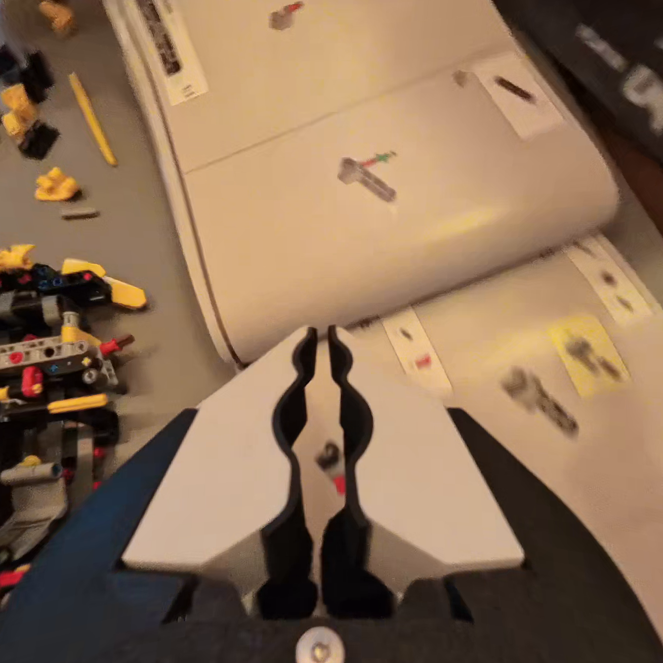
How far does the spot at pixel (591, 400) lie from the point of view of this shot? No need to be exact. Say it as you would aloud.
Eighteen centimetres

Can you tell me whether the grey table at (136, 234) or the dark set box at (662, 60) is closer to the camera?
The dark set box

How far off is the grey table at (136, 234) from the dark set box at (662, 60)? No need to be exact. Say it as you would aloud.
Twenty-eight centimetres

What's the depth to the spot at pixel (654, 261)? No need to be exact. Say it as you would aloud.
Twenty centimetres

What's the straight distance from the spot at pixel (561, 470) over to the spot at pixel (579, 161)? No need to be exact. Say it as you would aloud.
Fourteen centimetres

